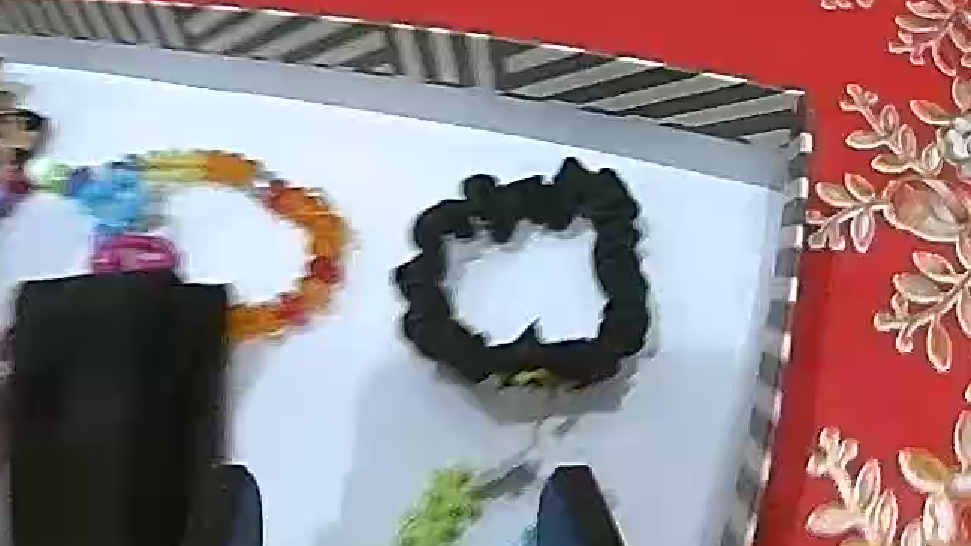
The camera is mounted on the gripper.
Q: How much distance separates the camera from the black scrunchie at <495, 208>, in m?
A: ~0.228 metres.
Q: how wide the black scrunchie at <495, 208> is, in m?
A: ~0.058 metres.
